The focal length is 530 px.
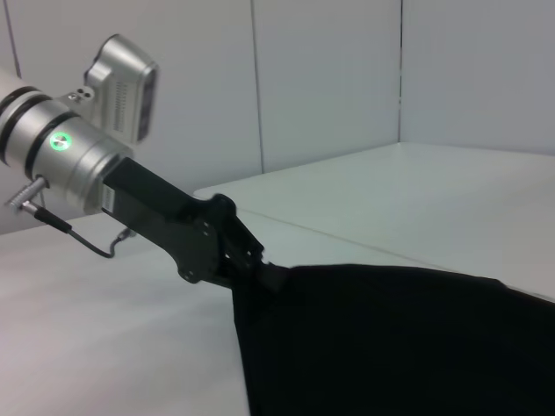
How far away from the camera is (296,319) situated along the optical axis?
424mm

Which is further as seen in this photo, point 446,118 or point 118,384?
point 446,118

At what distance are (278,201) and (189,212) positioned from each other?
43.6cm

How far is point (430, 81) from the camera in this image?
3.818 feet

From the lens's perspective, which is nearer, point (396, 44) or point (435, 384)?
point (435, 384)

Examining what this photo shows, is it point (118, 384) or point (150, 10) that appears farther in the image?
point (150, 10)

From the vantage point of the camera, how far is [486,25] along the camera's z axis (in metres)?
1.047

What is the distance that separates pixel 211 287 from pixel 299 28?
664 mm

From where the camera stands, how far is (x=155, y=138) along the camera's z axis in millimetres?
887

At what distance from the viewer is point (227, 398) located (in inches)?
13.48

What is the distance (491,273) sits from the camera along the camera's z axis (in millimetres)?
505

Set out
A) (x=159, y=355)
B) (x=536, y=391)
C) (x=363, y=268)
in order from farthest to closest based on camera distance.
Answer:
(x=363, y=268) > (x=159, y=355) > (x=536, y=391)

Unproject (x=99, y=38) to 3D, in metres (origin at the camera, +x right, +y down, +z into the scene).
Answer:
(-0.265, -0.253, 0.804)

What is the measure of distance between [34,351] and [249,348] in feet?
0.549

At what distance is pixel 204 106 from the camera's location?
929 millimetres

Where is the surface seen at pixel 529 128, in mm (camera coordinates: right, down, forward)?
(488, -154, 1038)

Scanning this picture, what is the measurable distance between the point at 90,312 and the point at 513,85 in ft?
2.957

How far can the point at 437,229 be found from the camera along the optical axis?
64.0cm

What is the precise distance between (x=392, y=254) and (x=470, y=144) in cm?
66.2

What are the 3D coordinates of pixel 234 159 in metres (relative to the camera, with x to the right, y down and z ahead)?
(-0.081, -0.091, 0.988)

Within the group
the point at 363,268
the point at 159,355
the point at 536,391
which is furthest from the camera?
the point at 363,268

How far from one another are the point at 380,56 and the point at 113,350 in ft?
3.071

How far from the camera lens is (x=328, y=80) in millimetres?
1087
